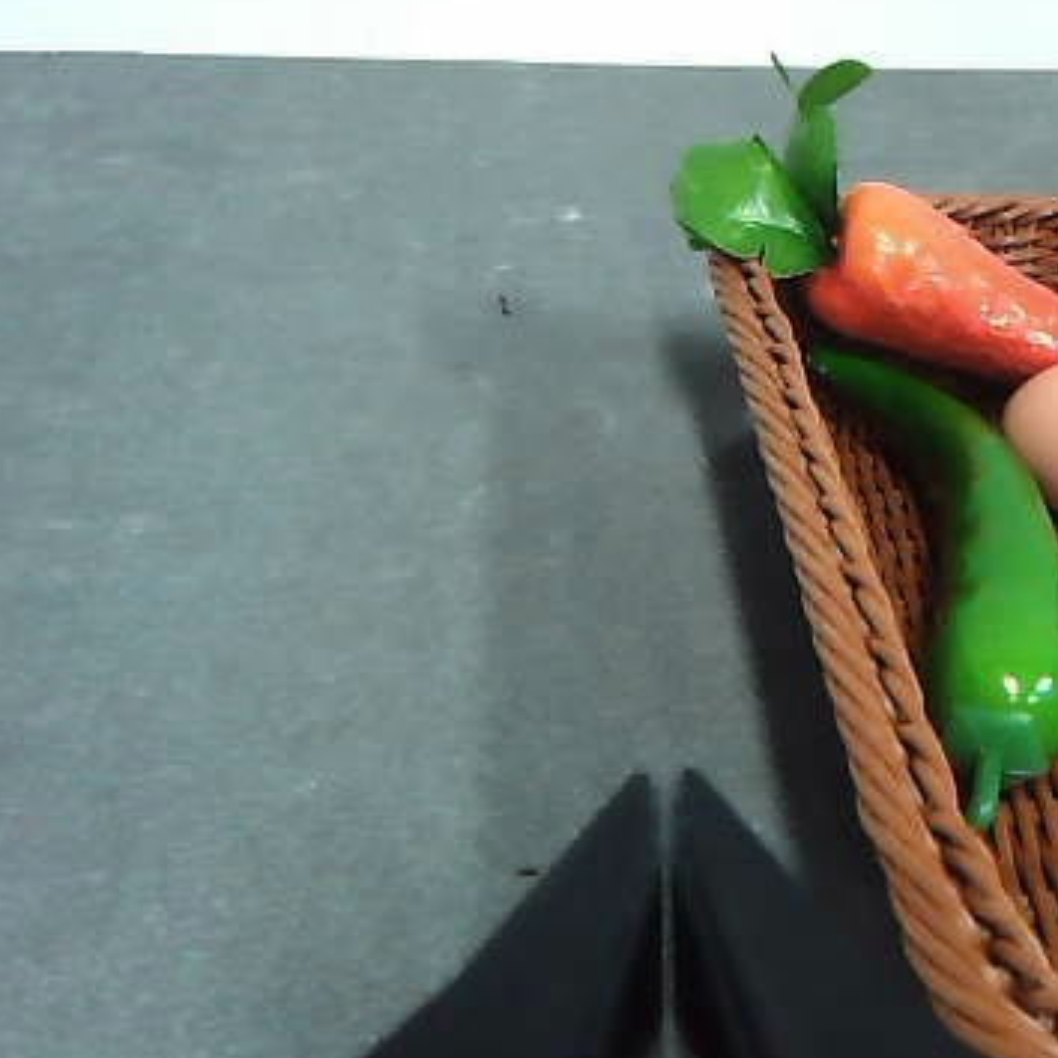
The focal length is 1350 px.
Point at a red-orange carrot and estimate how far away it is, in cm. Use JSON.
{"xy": [916, 285], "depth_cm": 35.6}
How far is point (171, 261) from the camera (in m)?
0.483
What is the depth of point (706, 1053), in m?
0.102
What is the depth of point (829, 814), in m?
0.281
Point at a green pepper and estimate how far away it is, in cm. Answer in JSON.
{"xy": [1008, 682], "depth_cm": 25.7}
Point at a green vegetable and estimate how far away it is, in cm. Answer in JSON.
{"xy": [748, 204], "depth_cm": 35.5}
